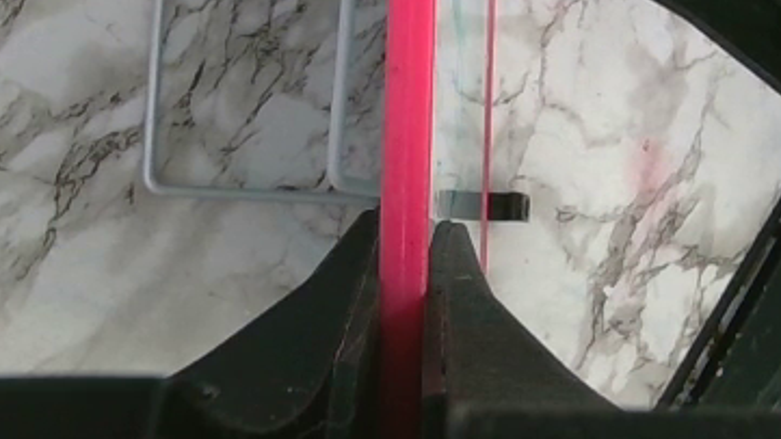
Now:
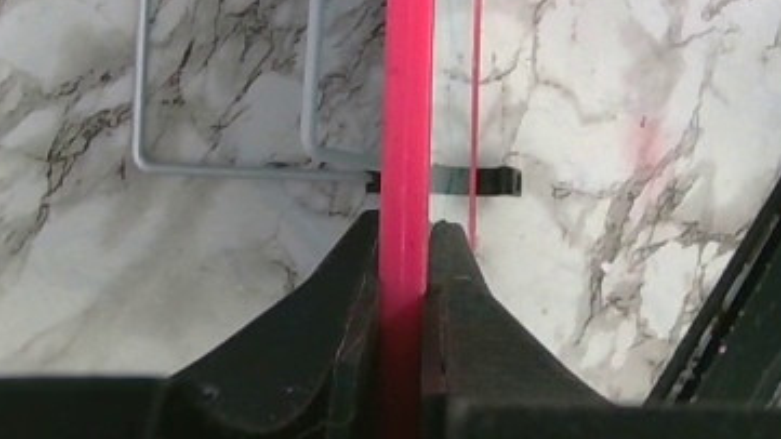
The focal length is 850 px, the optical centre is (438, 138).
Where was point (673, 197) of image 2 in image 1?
[675, 221]
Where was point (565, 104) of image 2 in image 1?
[571, 128]
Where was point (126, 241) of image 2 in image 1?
[134, 266]
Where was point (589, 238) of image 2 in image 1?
[592, 262]
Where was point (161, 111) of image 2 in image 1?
[171, 133]
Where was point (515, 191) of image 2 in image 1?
[524, 217]
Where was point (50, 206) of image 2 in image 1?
[57, 230]
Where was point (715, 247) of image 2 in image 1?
[713, 270]
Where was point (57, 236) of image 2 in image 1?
[64, 261]
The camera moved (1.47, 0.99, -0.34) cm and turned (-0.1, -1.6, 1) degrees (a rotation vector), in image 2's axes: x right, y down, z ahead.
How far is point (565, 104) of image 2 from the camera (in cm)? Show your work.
Match in image 1: (571, 128)
Lens distortion: small
Corrected for the turn = (571, 128) rotated by (0.1, 1.6, -1) degrees = (595, 124)
Shift in x = 595 - 565 = 30 px
Pixels from centre = 595 - 438 = 157 px
Depth = (focal length · move right - pixels from centre · move ahead) / shift = (850 · 1.47 - 157 · (-0.34)) / 30 = (1249.5 - (-53.38)) / 30 = 1302.88 / 30 = 43.4 cm
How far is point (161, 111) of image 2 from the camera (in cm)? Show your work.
Match in image 1: (171, 133)
Lens distortion: small
Corrected for the turn = (171, 133) rotated by (0.1, 1.6, -1) degrees = (197, 136)
Shift in x = 197 - 161 = 36 px
Pixels from centre = 197 - 438 = -241 px
Depth = (focal length · move right - pixels from centre · move ahead) / shift = (850 · 1.47 - (-241) · (-0.34)) / 36 = (1249.5 - 81.94) / 36 = 1167.56 / 36 = 32.4 cm
